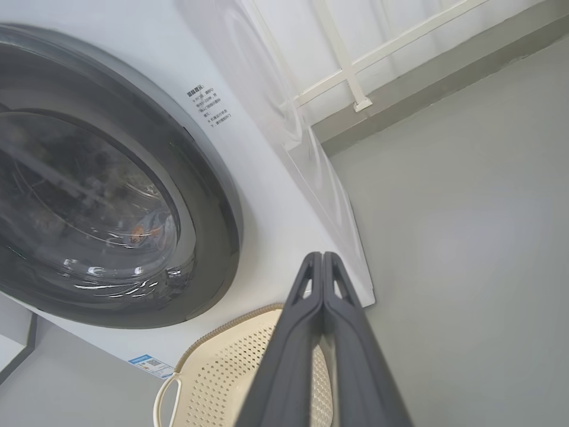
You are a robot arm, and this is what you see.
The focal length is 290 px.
Ranking the spot at pixel (29, 337) and the spot at pixel (544, 215) by depth, the farther comes out as the spot at pixel (29, 337).
From the spot at pixel (544, 215) to the spot at pixel (29, 337) it is 231.6 centimeters.
The spot at pixel (334, 72) is at a depth of 124.2 centimeters.
Looking at the spot at pixel (443, 158) and the spot at pixel (61, 271), the one further back is the spot at pixel (443, 158).
The spot at pixel (447, 341) sits 45.7 centimeters from the camera.
